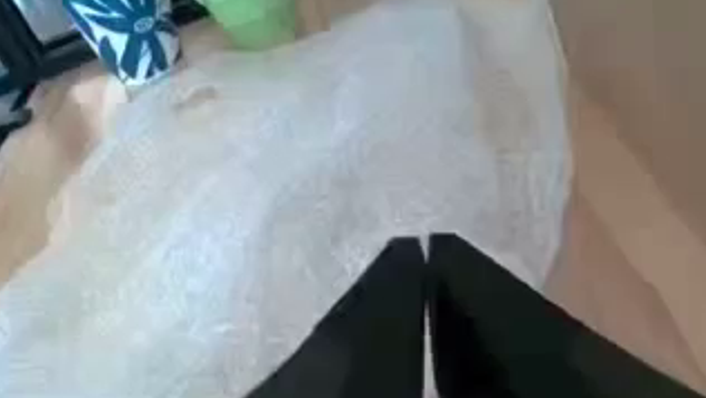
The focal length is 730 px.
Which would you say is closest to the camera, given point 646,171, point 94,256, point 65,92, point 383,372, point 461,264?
point 383,372

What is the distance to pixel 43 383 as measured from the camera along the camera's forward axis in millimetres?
370

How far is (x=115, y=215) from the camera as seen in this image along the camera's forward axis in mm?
477

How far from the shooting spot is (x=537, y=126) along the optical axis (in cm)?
39.7

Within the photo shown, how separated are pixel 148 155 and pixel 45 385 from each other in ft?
0.649

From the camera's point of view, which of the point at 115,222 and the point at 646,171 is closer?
the point at 646,171

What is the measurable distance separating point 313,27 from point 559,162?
1.024 ft

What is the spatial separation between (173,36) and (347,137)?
10.89 inches

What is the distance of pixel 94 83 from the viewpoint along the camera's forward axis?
684 mm

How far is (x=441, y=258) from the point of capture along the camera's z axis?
0.095 m

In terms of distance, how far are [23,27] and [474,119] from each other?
20.61 inches

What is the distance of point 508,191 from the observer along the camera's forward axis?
14.30 inches

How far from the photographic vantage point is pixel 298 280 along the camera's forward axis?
0.365 meters

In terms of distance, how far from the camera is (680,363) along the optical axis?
0.859 ft

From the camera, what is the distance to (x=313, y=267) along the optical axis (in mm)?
370

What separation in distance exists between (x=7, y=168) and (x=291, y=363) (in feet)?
1.978

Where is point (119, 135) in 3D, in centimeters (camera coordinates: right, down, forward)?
(-18.0, -5.0, 56.0)

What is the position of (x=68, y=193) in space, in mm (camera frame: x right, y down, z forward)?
(-202, -4, 516)

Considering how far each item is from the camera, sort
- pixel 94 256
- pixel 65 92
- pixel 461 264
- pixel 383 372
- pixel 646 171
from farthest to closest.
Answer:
pixel 65 92 → pixel 94 256 → pixel 646 171 → pixel 461 264 → pixel 383 372

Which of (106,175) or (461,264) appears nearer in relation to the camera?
(461,264)

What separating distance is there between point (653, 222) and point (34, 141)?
51.1 cm

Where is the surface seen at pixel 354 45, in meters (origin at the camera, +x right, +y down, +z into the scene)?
(0.001, -0.117, 0.548)

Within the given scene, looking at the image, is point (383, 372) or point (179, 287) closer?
point (383, 372)
